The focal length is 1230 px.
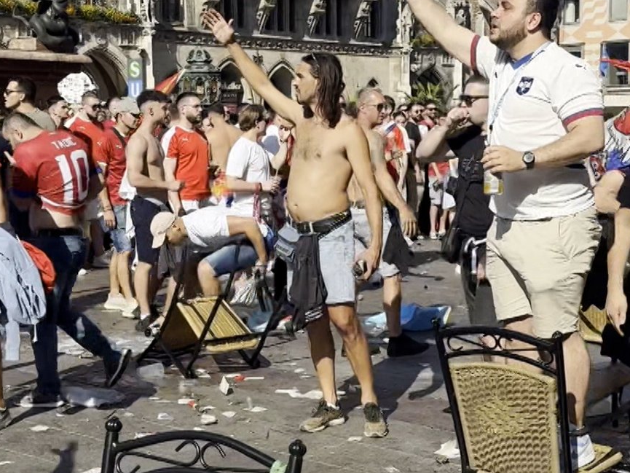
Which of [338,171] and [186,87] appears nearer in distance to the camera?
[338,171]

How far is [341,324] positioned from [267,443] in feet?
2.72

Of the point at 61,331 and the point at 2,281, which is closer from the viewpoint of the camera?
the point at 2,281

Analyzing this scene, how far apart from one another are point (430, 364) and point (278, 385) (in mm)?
1342

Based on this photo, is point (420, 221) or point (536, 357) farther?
point (420, 221)

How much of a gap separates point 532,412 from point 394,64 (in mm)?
50255

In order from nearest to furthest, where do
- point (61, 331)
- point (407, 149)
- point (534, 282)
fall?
point (534, 282) < point (61, 331) < point (407, 149)

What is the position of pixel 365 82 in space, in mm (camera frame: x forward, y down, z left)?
(52550, -6586, -2190)

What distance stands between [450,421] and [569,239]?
2.15 m

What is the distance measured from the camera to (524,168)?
18.0 ft

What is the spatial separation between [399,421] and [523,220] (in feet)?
6.94

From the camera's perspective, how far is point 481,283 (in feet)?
26.7

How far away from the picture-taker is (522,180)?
19.7ft

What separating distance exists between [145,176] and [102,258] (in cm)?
593

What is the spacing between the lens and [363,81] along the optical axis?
52614mm

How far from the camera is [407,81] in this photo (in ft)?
178

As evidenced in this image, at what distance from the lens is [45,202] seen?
831cm

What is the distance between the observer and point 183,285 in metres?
10.6

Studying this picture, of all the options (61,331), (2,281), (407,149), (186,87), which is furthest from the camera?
(186,87)

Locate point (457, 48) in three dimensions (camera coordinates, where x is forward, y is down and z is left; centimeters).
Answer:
(633, -97, -74)

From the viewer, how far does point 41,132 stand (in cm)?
928

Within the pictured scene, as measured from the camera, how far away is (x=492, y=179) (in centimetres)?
619

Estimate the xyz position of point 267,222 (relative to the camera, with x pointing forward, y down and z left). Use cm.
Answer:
(1094, -12, 42)
